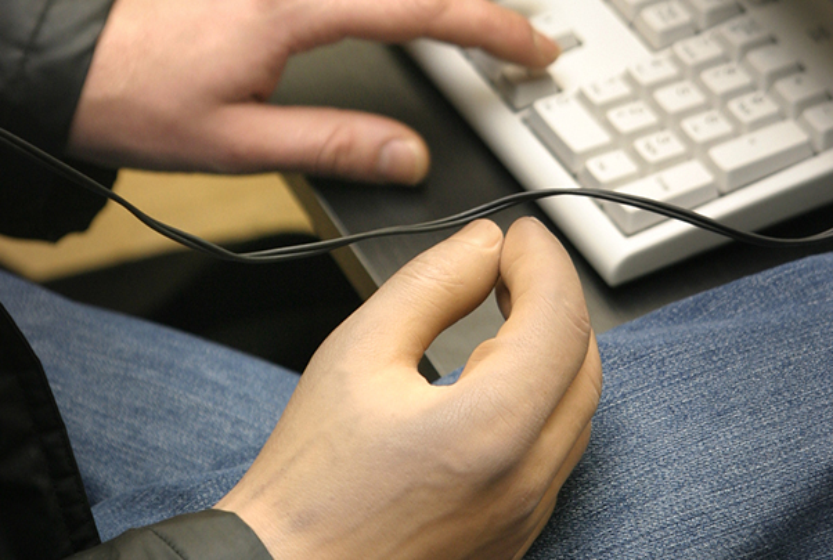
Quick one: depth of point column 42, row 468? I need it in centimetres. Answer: 32.2 cm.
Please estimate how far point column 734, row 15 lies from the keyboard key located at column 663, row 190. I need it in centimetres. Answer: 7.7 cm.
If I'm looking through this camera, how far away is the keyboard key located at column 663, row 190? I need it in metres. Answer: 0.339 m.
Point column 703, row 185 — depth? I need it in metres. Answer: 0.340 m.
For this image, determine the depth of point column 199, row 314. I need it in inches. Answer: 18.5 in.
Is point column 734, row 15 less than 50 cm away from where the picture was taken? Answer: Yes.
